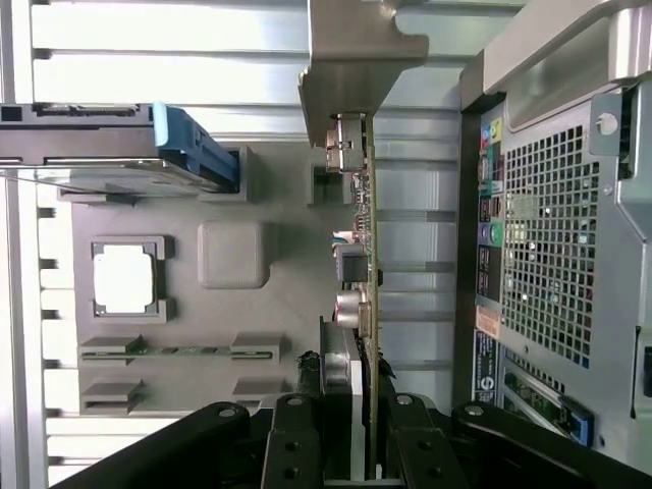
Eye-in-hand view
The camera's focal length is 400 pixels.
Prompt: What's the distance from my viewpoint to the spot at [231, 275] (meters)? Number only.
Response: 0.166

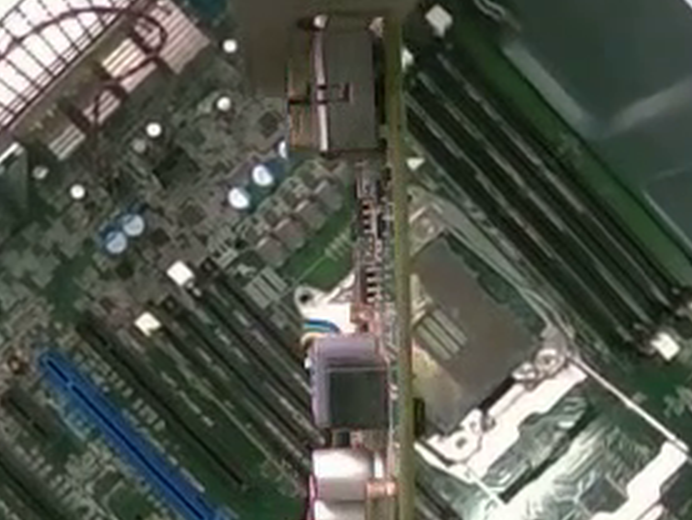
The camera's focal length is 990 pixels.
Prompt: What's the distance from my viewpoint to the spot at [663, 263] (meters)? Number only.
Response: 0.390

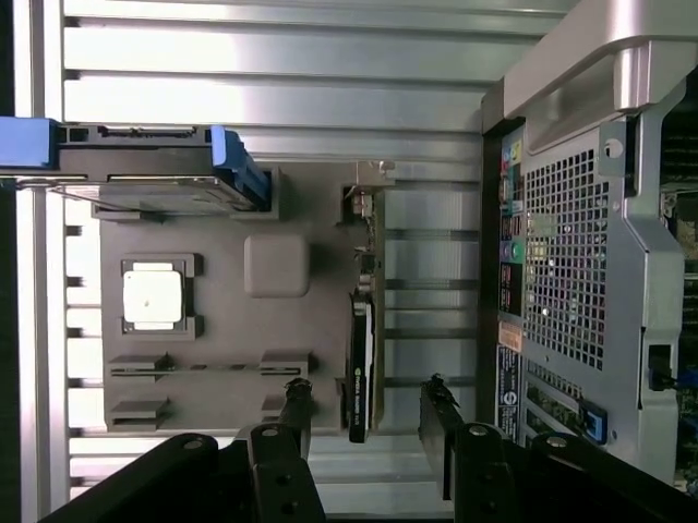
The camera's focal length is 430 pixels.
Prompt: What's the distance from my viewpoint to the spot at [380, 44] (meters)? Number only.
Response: 0.335

